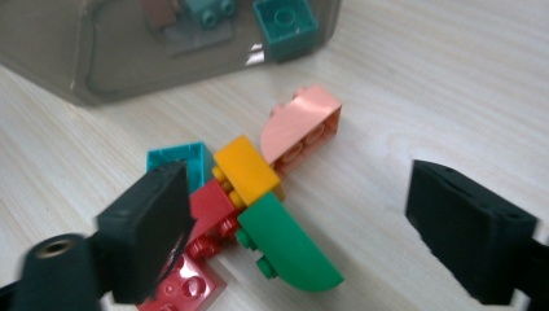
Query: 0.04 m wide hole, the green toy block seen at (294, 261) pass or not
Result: yep
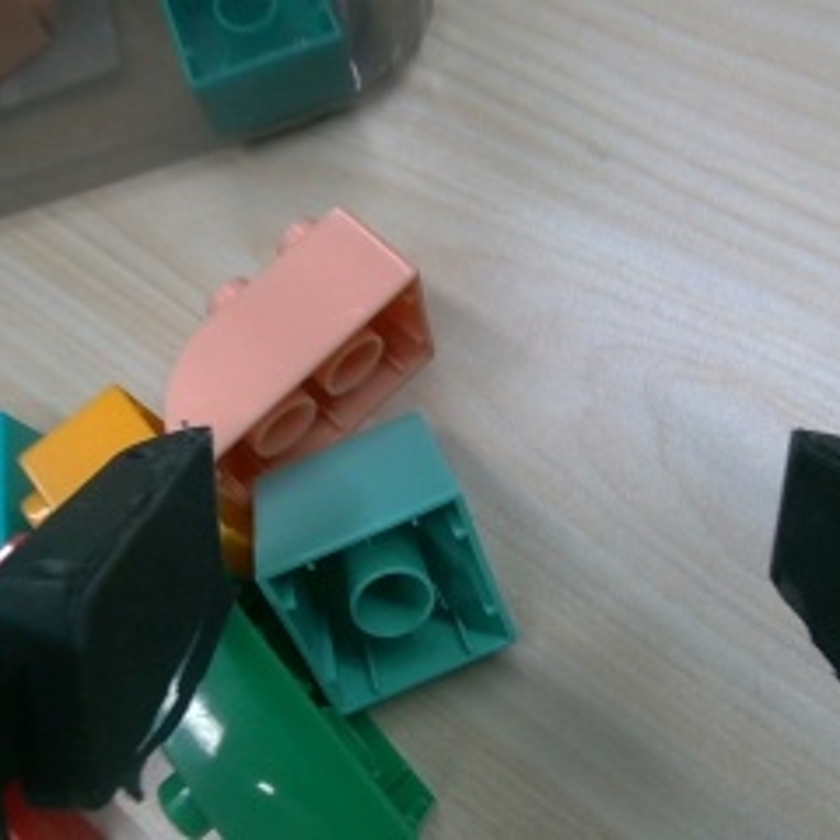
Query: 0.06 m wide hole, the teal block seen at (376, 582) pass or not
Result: yep
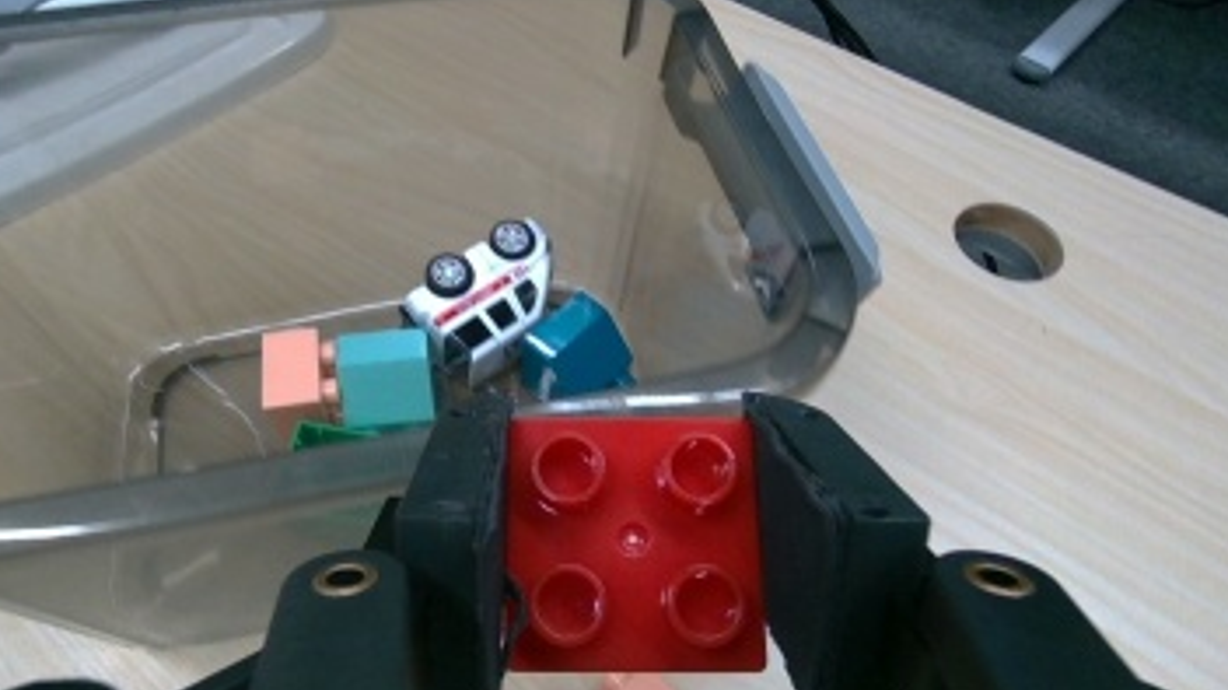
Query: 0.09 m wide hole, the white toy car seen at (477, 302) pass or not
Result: yep
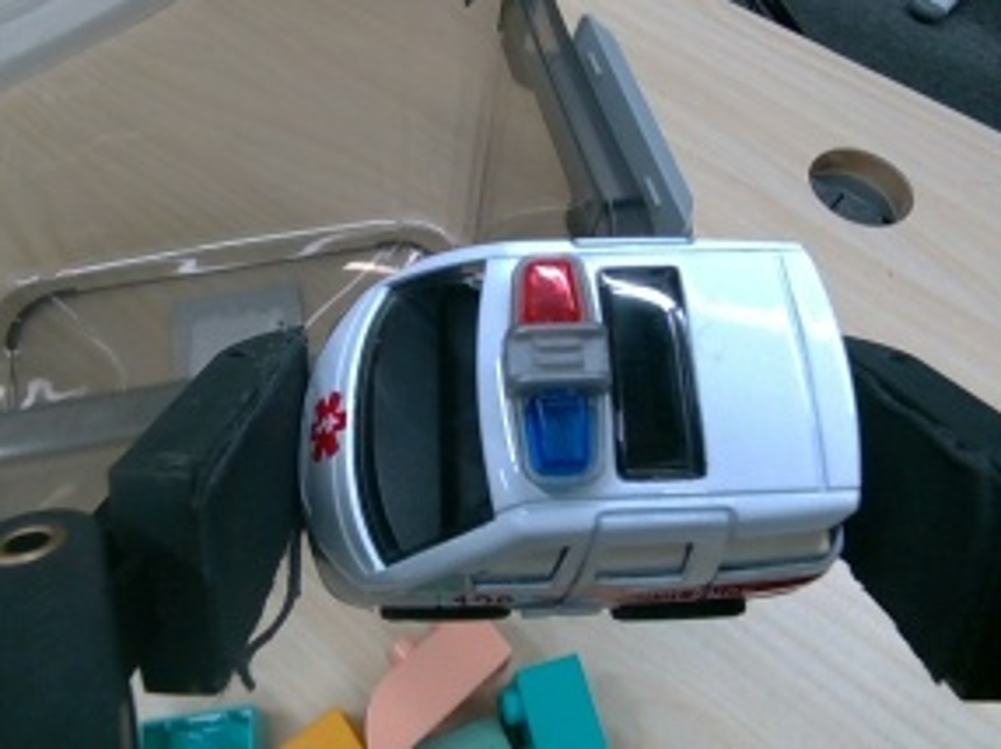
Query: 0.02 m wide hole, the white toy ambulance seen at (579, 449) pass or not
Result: nope
